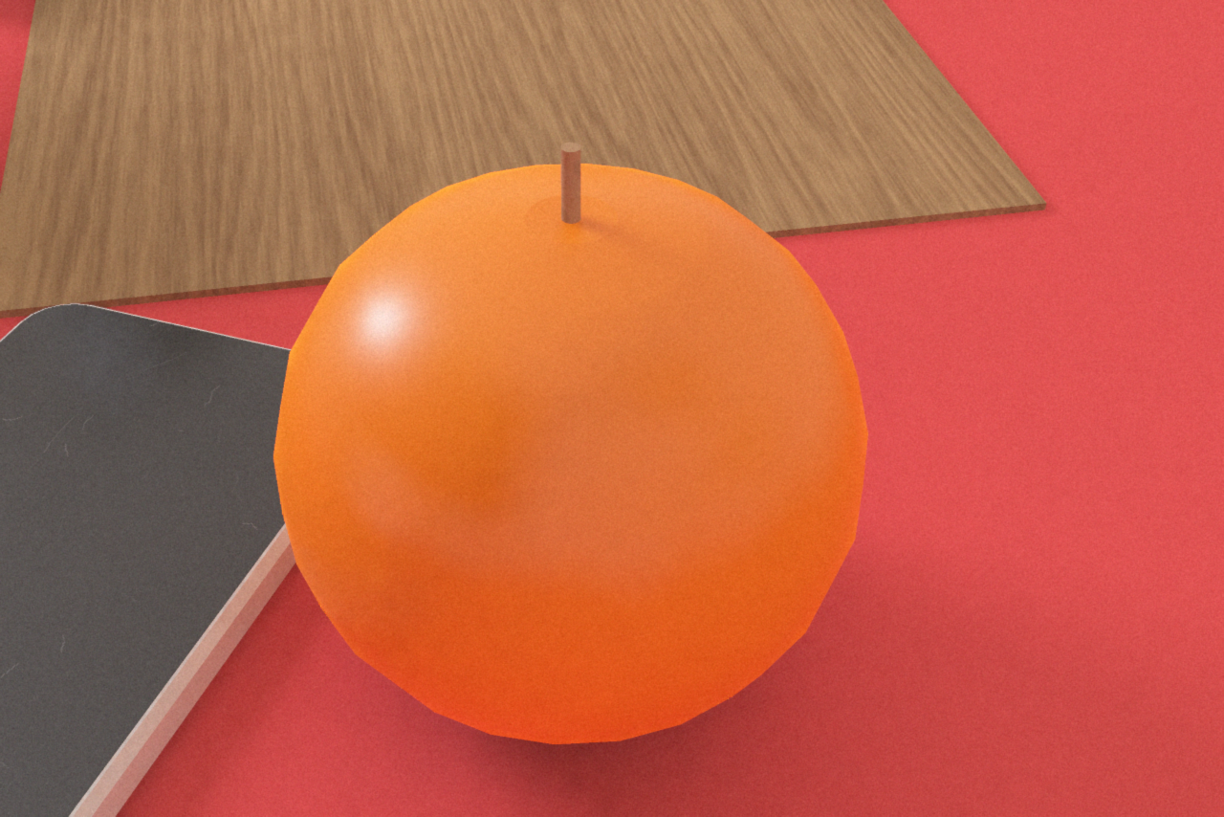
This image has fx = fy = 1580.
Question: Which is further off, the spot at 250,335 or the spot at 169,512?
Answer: the spot at 250,335

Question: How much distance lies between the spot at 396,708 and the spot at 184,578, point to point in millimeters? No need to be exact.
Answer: 40mm

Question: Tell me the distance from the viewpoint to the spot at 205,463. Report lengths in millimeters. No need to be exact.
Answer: 265mm

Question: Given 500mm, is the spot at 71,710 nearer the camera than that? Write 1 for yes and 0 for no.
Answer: 1

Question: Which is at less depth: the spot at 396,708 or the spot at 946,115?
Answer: the spot at 396,708

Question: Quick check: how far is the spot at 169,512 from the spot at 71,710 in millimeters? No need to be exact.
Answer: 42mm

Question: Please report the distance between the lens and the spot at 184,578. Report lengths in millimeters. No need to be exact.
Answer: 244mm

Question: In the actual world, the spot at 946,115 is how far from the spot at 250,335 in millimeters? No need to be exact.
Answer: 176mm

